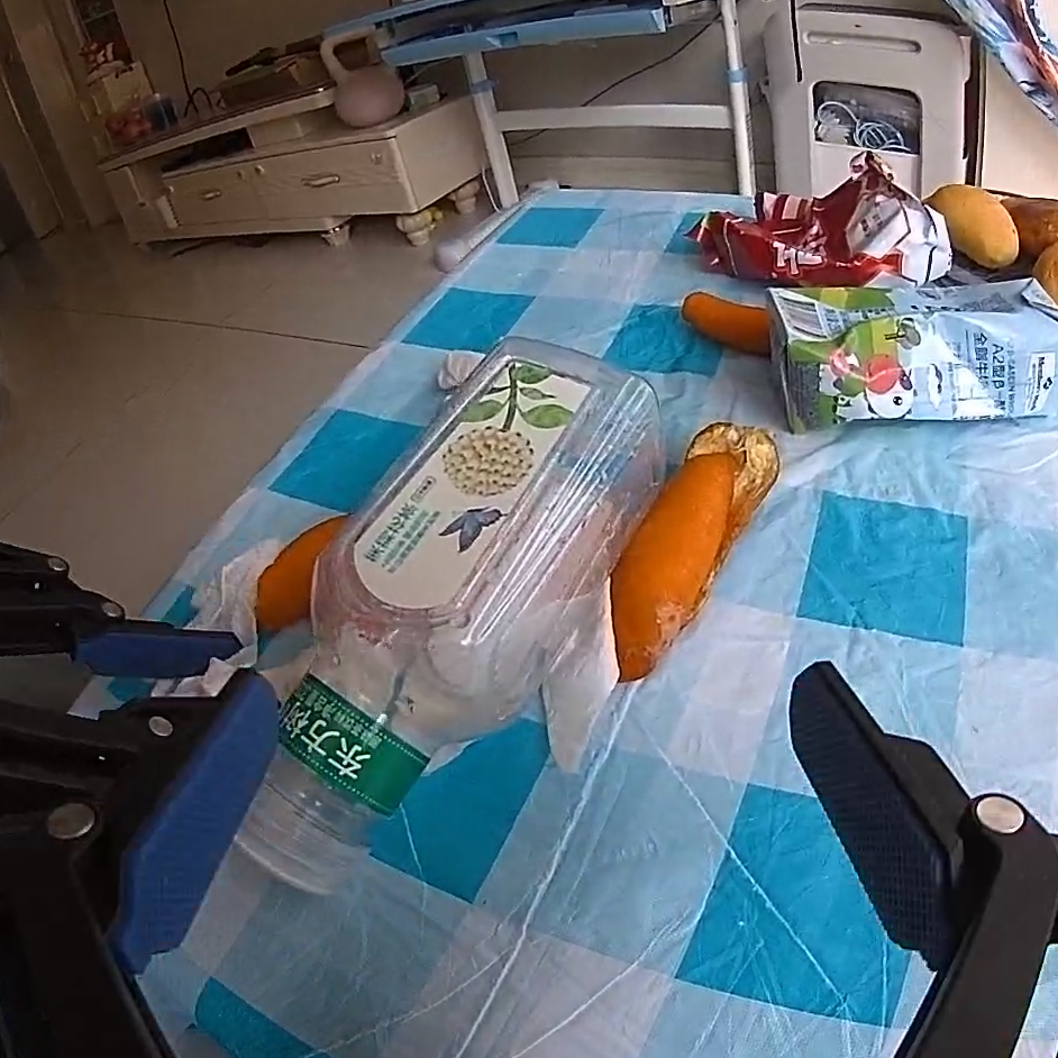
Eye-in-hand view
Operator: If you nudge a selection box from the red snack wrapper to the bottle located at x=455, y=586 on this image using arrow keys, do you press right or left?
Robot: left
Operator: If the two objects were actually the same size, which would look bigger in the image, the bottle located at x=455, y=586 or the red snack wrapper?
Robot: the bottle
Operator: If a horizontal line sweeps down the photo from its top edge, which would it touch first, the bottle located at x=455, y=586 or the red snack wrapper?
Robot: the red snack wrapper
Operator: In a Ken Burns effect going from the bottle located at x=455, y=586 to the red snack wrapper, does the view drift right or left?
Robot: right
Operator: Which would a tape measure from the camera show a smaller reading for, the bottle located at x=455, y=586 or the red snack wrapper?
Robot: the bottle
